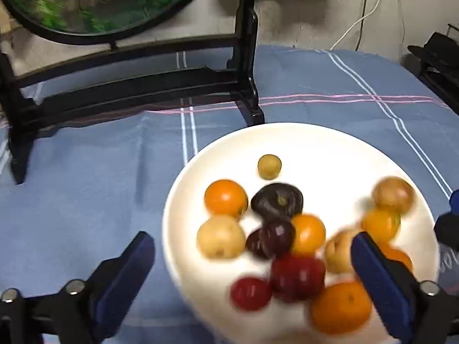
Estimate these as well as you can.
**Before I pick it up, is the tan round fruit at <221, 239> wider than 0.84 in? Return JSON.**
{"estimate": true}

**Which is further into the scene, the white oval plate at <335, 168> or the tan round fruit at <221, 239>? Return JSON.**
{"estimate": "white oval plate"}

